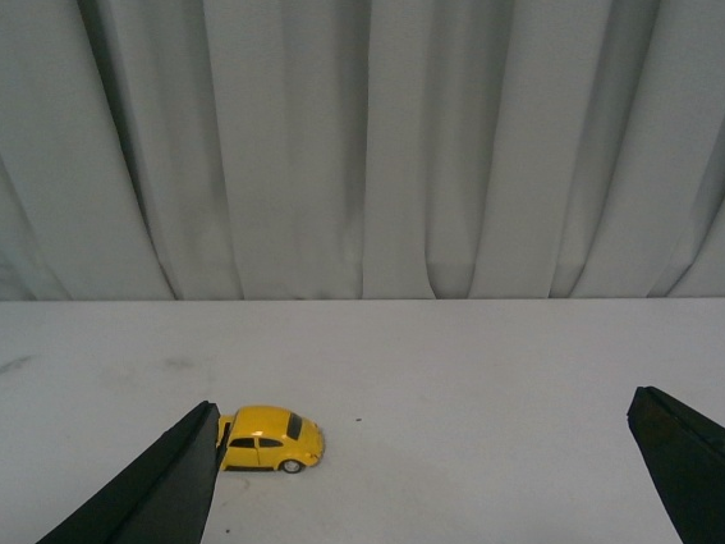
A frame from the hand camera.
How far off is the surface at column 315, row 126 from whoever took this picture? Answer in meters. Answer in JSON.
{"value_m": 0.452}

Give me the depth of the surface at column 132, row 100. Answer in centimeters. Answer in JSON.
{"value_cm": 43.7}

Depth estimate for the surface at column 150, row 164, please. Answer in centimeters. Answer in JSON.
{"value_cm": 47.1}

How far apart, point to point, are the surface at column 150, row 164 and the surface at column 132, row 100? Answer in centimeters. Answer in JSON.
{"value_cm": 5.8}

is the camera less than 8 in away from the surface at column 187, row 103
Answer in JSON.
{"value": false}

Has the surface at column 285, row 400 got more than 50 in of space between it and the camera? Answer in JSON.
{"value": false}

